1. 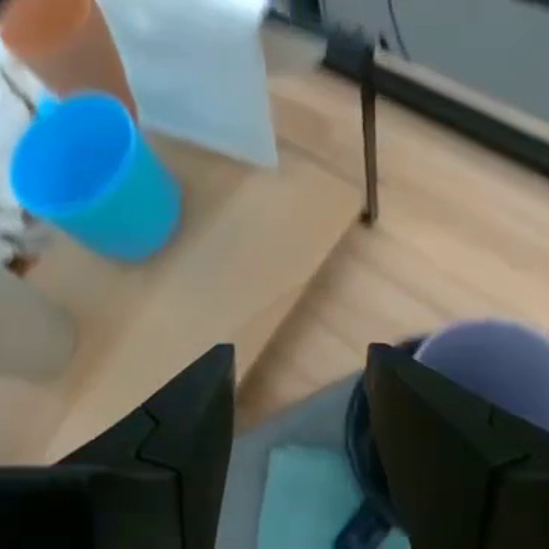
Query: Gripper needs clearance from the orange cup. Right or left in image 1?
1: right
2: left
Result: 1: right
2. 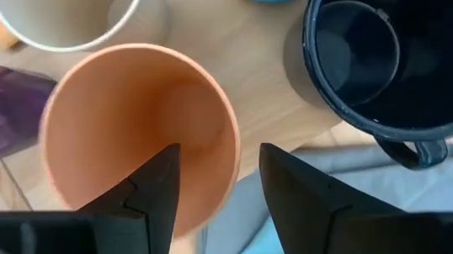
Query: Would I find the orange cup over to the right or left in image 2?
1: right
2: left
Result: 2: left
